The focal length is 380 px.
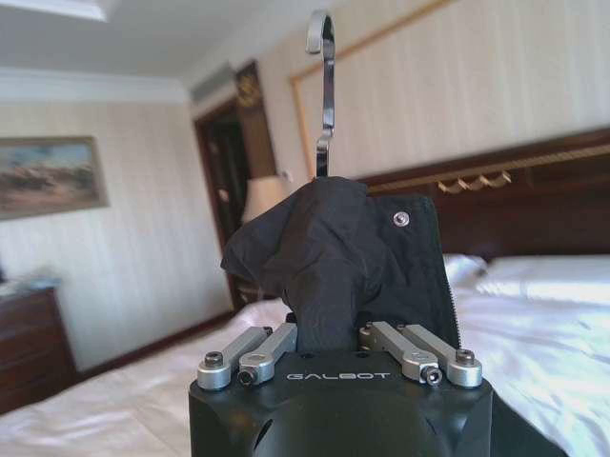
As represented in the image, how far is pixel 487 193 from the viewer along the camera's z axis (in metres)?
1.88

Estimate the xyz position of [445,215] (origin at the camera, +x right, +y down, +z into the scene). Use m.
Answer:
(0.761, -0.097, 2.062)

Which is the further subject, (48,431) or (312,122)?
(312,122)

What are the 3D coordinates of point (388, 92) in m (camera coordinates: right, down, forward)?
(0.479, -0.830, 2.208)

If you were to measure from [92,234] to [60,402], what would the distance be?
7.215 feet

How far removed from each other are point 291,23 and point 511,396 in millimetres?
2625

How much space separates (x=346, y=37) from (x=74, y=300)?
2.91 m

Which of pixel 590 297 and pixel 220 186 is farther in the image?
pixel 220 186

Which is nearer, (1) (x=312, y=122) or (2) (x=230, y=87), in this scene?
(1) (x=312, y=122)

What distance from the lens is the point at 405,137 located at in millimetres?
2186

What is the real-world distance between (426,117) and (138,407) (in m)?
1.91

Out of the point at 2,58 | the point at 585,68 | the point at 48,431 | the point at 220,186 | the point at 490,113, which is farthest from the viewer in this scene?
the point at 220,186

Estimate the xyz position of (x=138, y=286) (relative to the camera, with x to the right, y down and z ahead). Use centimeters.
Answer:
(-155.2, 48.7, 344.1)

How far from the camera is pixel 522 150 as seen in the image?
5.637 ft

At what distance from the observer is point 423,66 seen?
6.632 feet

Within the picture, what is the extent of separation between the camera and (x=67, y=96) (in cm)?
312.1

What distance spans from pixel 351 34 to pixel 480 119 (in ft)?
3.23

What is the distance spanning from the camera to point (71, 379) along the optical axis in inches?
103.03

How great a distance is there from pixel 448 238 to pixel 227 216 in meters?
2.49

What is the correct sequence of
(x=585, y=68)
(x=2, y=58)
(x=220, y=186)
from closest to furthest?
(x=585, y=68) → (x=2, y=58) → (x=220, y=186)

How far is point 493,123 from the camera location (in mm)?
1837

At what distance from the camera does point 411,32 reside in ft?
6.67

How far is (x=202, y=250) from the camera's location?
3.89m
